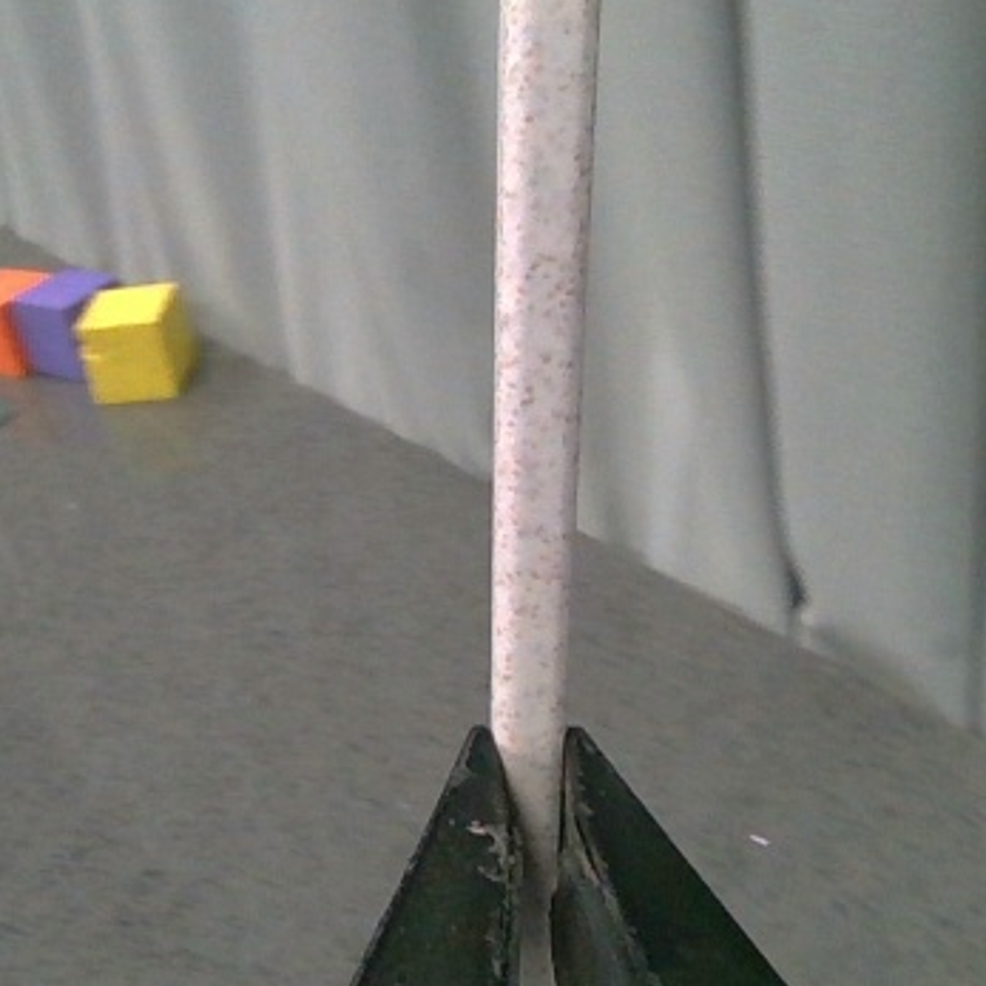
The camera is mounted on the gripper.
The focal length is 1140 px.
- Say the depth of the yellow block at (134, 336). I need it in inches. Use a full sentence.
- The yellow block at (134, 336) sits 29.6 in from the camera.
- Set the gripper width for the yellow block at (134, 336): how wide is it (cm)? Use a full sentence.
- The yellow block at (134, 336) measures 7.5 cm across.
